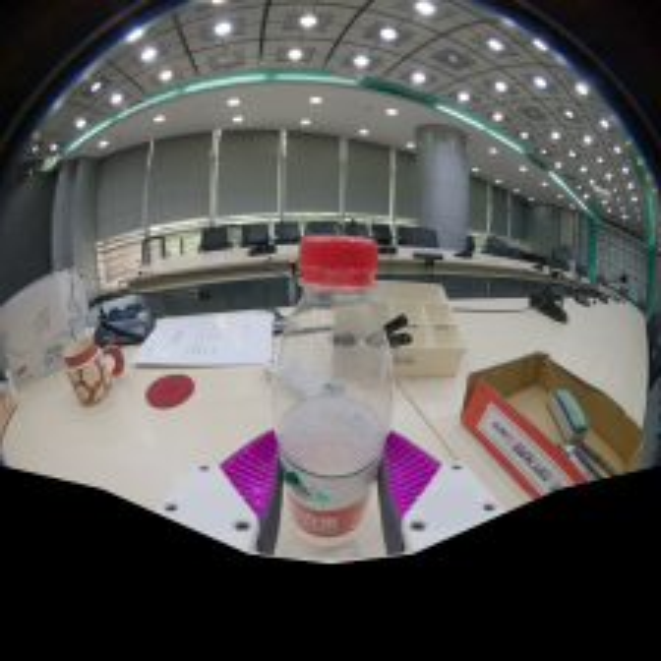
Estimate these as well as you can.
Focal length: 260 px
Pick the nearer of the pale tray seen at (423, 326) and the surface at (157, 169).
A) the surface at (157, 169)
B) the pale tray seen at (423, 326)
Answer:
B) the pale tray seen at (423, 326)
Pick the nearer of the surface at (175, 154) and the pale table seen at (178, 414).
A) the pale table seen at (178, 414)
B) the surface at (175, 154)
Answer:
A) the pale table seen at (178, 414)
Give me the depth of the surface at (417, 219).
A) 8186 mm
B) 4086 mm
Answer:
B) 4086 mm
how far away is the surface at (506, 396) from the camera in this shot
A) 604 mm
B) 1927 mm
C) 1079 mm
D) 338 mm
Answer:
D) 338 mm
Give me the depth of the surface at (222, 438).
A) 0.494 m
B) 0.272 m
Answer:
B) 0.272 m
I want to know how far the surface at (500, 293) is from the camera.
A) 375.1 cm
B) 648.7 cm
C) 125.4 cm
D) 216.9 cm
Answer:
D) 216.9 cm
